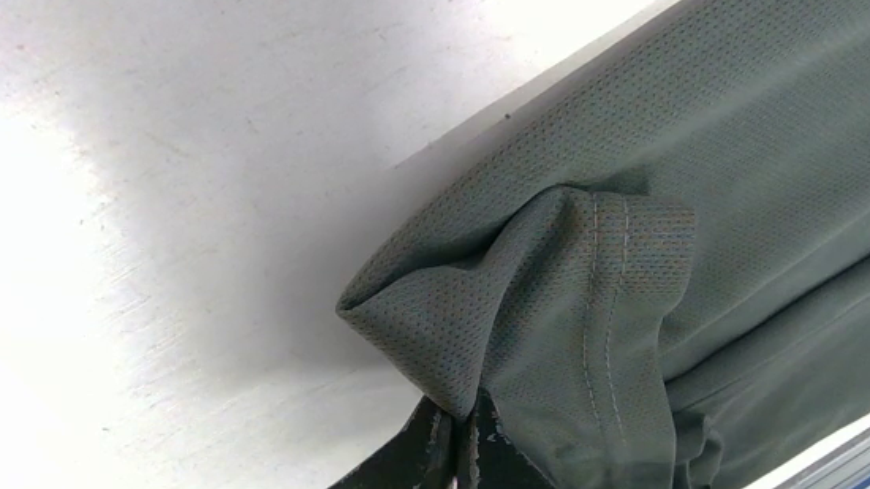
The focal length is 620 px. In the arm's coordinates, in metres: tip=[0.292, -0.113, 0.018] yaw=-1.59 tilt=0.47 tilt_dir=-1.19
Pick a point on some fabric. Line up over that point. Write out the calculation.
Fabric: pixel (733, 242)
Going straight down, the gripper lands at: (449, 372)
Offset right in the picture ~ 0.081 m
Offset up in the picture ~ 0.020 m
Picture right, in the arm's axes = (cos(yaw), sin(yaw)) = (cos(-1.59), sin(-1.59)) = (-0.019, -1.000)
Picture up, in the arm's axes = (-sin(yaw), cos(yaw)) = (1.000, -0.019)
Move = offset right * picture right + offset up * picture up = 0.081 * (-0.019, -1.000) + 0.020 * (1.000, -0.019) = (0.018, -0.081) m
New position = tip + move = (0.292, -0.113) + (0.018, -0.081) = (0.310, -0.194) m
Length of the move = sqrt(0.018**2 + (-0.081)**2) = 0.083 m
Lined up before moving (within 0.02 m)? 0.083 >= 0.02, so no
